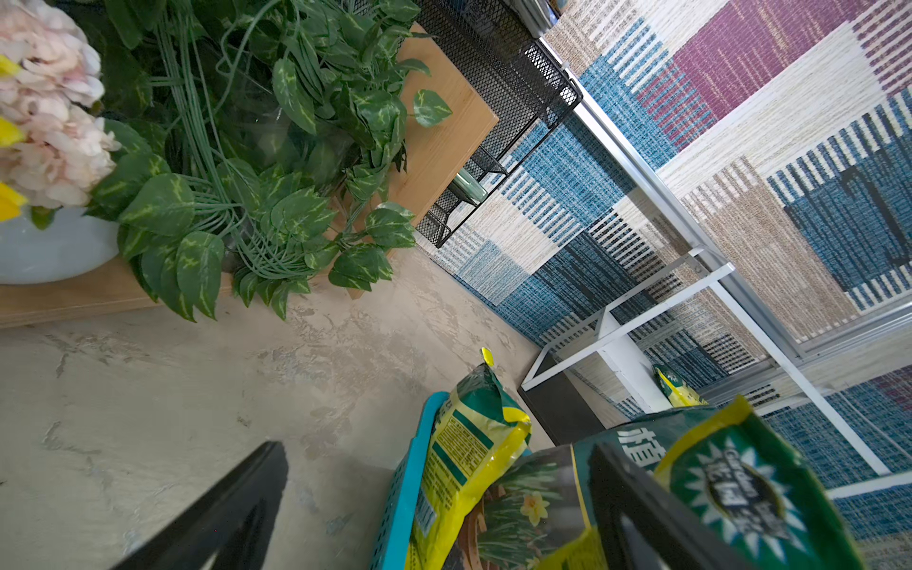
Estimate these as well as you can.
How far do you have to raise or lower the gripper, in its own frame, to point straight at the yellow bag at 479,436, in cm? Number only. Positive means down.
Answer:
13.4
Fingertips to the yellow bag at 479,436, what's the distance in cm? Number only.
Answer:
17.8
